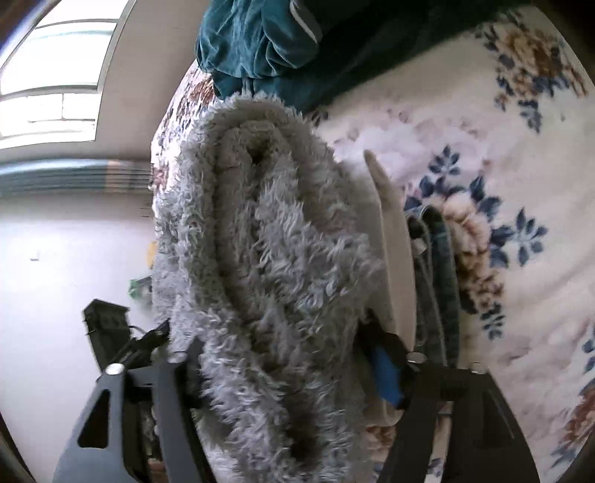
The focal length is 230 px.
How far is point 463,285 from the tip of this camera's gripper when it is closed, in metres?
0.233

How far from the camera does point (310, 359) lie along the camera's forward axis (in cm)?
7.5

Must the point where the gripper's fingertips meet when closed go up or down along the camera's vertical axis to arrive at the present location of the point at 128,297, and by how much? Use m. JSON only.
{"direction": "down", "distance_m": 0.413}

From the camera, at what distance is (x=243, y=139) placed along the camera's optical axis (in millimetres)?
90

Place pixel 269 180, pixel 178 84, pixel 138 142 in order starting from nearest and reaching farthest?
pixel 269 180 < pixel 178 84 < pixel 138 142

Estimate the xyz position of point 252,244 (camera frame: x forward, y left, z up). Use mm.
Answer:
(82, 18, 2)

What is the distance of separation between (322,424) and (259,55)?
1.274 ft

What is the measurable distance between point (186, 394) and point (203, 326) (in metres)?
0.027

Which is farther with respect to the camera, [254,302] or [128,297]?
[128,297]

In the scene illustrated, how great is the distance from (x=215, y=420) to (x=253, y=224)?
0.077 m

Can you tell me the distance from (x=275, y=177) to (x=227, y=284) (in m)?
0.047

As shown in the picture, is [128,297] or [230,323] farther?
[128,297]

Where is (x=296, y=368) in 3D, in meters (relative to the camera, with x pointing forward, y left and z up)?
(0.072, 0.001, -0.042)

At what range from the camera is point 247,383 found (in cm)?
6.3

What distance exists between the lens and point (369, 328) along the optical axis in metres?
0.091

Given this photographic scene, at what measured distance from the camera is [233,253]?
0.265 feet

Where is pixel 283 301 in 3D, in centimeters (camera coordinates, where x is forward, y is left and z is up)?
(7.9, 0.6, -1.8)

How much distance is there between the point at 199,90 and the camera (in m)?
0.597

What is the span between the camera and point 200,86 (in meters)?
0.598

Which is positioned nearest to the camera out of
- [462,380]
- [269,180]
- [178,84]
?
[462,380]

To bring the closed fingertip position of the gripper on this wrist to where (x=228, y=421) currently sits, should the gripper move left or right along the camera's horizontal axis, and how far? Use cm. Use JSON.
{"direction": "left", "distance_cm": 2.7}

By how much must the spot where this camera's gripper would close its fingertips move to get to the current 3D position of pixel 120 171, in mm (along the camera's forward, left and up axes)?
(1287, 1558, 705)

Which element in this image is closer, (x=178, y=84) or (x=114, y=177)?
(x=178, y=84)

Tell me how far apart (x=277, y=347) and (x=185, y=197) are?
66mm

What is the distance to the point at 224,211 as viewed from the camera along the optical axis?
0.083 metres

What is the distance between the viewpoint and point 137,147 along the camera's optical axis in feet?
4.645
